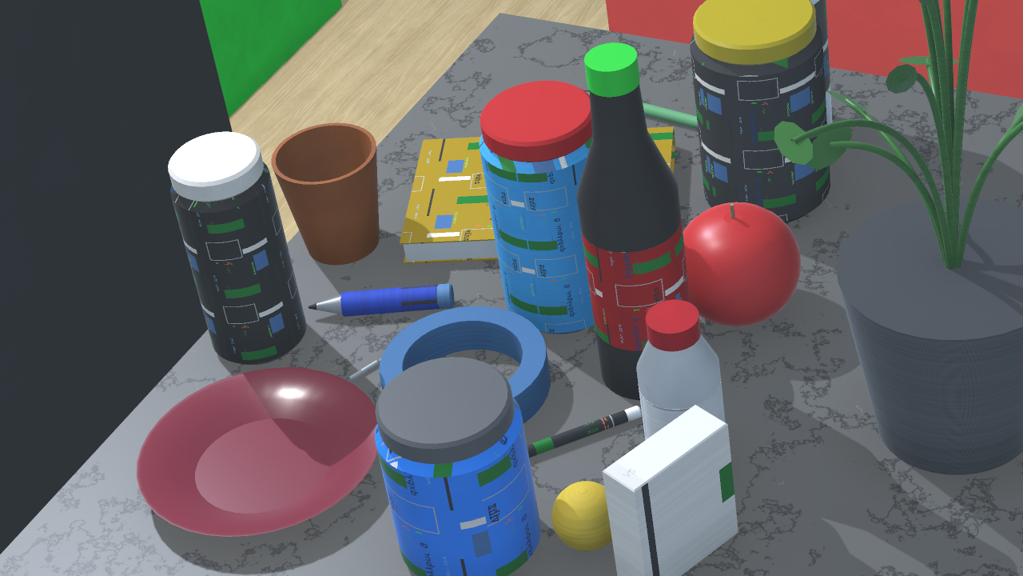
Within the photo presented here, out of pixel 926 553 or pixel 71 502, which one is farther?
pixel 71 502

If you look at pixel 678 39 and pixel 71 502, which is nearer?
pixel 71 502

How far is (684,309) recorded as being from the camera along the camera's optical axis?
49.27 inches

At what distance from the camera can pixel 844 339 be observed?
1.396 meters

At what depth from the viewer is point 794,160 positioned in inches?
43.92

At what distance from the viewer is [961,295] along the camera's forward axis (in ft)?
4.037

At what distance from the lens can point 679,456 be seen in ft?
3.962

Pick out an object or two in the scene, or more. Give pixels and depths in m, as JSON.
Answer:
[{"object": "pen", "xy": [584, 431], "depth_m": 1.351}, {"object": "jar", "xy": [236, 247], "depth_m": 1.389}]

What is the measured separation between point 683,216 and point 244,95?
183.7cm

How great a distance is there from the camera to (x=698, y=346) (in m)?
1.251

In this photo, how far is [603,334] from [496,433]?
16.8 cm

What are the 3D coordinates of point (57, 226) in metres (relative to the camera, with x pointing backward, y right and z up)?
(-1.829, -0.372, 0.050)

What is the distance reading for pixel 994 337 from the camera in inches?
47.31

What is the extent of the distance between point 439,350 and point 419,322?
2.3 centimetres

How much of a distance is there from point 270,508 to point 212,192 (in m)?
0.196

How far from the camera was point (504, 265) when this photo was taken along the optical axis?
4.658 feet

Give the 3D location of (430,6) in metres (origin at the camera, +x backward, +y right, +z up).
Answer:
(-3.427, -0.125, 0.433)

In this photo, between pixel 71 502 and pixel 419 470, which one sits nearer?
pixel 419 470
